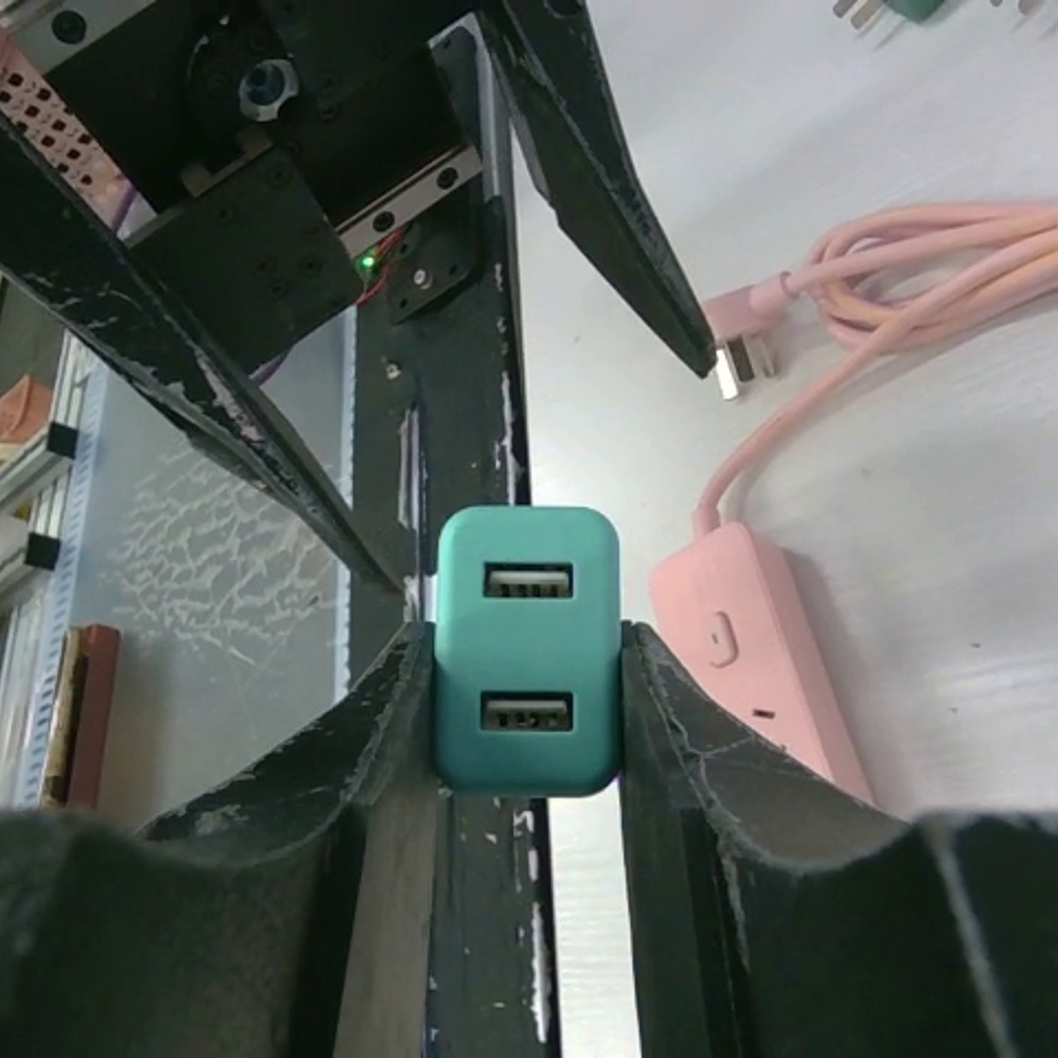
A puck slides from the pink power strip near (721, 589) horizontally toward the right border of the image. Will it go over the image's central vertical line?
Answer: no
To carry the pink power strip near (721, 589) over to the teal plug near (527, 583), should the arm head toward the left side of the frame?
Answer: yes
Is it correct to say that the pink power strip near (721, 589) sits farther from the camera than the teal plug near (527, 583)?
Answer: yes
